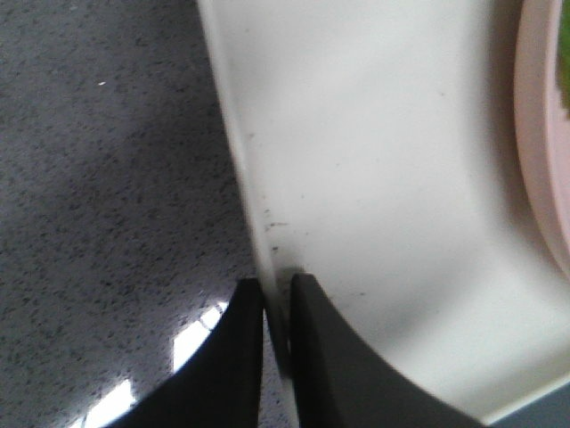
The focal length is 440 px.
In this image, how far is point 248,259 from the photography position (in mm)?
286

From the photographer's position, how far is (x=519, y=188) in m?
0.145

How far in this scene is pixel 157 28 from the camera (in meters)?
0.276

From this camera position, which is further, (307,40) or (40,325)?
(40,325)

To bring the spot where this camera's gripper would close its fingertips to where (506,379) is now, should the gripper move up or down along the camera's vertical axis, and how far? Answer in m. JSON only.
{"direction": "down", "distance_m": 0.032}

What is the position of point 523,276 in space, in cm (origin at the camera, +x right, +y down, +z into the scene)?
(8.2, 2.7, 14.9)

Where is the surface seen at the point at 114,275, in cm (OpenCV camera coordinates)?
(-9.8, 4.8, 26.7)

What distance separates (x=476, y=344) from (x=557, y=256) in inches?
1.57

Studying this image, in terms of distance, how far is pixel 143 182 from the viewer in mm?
255

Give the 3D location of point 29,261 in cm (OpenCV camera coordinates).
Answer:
(-14.2, 3.8, 25.6)

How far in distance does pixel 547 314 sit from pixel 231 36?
0.139m

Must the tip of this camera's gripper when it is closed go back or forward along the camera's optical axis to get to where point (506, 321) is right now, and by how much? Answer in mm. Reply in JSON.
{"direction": "forward", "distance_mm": 28}

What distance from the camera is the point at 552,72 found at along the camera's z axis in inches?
4.73

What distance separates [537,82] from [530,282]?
0.067 m

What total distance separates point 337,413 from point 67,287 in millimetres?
240

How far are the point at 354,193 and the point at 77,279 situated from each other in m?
0.200

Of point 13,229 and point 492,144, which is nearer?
point 492,144

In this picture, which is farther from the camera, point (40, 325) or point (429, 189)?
point (40, 325)

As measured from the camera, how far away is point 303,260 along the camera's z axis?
0.128m

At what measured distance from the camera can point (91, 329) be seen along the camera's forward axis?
0.263m

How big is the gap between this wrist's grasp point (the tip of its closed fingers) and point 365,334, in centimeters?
3.4

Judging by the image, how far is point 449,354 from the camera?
14.3 cm

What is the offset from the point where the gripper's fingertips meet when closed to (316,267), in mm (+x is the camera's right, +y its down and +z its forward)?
(11, -9, 8)

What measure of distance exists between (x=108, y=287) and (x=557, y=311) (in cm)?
22.8

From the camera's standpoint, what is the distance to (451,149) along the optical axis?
0.449 ft
